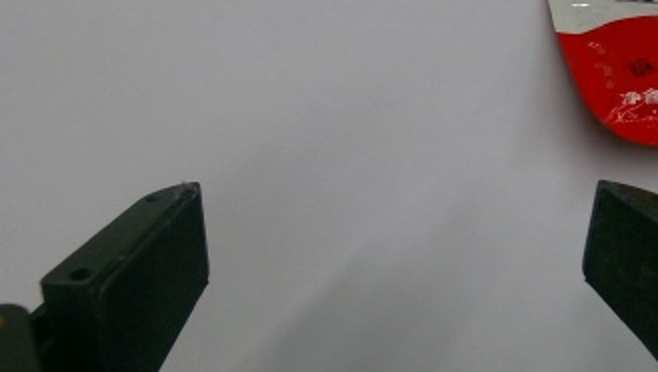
**Given pixel 507,315 and pixel 369,5, return the one closer to the camera.**
Pixel 507,315, it seems.

**please estimate depth for pixel 167,147**
It's roughly 18.5 cm from the lens.

**Tell me the distance from the viewpoint to pixel 401,241.**
Looks like 14.6 cm.

**How far back from the lens is pixel 347,335?**
Looks like 13.3 cm.

**Taking 30 cm as the threshold, is pixel 425,171 beyond it from the camera?**
no

